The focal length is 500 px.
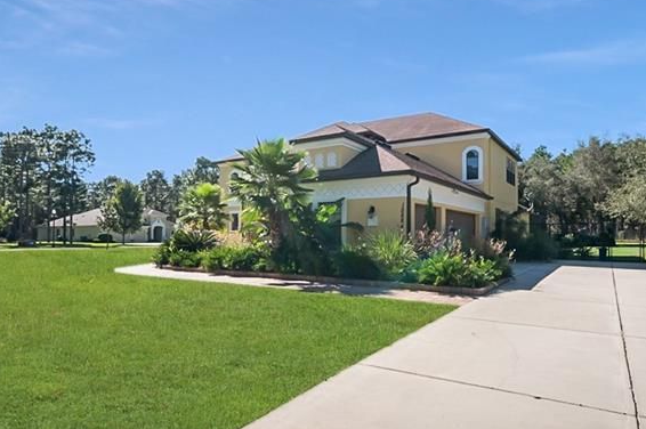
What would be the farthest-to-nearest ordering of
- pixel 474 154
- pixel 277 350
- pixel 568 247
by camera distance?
pixel 568 247 → pixel 474 154 → pixel 277 350

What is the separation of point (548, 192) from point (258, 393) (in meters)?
38.5

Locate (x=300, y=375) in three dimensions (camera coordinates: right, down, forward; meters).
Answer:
(-0.22, 1.68, 5.20)

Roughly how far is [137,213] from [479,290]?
1823 inches

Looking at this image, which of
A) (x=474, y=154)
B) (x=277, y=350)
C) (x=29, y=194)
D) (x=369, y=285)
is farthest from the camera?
(x=29, y=194)

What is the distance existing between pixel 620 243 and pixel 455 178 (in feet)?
108

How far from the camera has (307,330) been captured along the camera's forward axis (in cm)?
721

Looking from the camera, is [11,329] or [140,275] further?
[140,275]

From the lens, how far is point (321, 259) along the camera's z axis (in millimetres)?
14301

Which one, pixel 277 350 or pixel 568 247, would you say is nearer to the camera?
pixel 277 350

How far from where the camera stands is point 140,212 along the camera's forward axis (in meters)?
52.2

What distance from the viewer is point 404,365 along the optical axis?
5.56 meters

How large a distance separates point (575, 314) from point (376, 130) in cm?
1768

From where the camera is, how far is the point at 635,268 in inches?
750

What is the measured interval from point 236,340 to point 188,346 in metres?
0.62

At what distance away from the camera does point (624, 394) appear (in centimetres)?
458

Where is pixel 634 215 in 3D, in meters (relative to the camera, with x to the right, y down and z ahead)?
(16.63, 0.04, 25.84)

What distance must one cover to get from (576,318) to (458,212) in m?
13.8

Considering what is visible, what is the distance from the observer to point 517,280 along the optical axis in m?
14.1

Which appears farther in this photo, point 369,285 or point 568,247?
point 568,247

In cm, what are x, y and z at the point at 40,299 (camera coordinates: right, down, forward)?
(-526, 159, 957)

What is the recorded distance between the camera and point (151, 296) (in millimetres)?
10144

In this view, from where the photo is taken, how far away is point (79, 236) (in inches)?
2493
